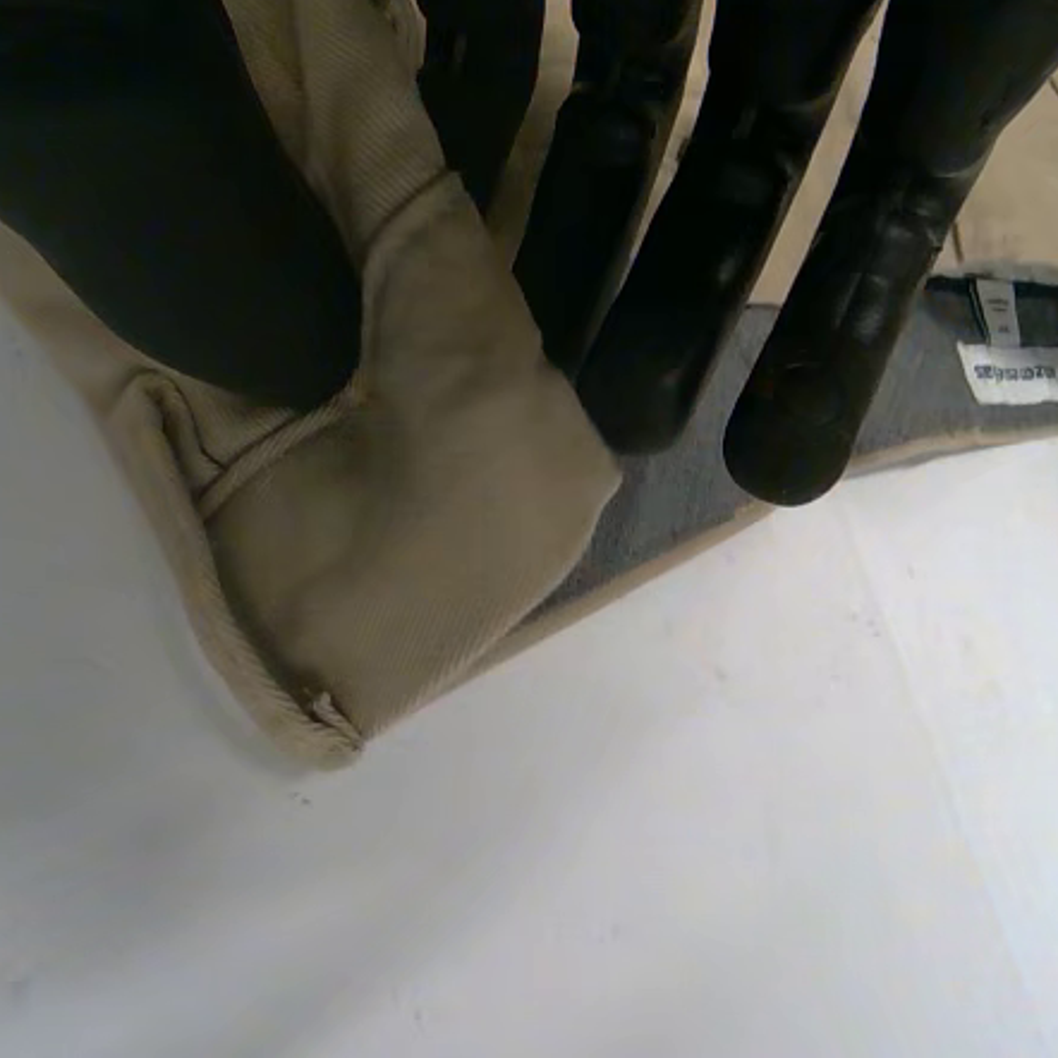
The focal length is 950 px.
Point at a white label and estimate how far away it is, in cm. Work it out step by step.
Pixel: (992, 293)
Opposite edges: (993, 281), (1002, 345)
Apparent span = sqrt((1002 - 993)^2 + (345 - 281)^2) = 65 px
Physical span ≈ 1.8 cm
Distance from the camera = focal length * physical span / apparent span = 950 * 1.8 / 65 = 26.3 cm
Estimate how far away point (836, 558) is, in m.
0.21
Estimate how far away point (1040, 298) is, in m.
0.28
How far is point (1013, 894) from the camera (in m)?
0.21
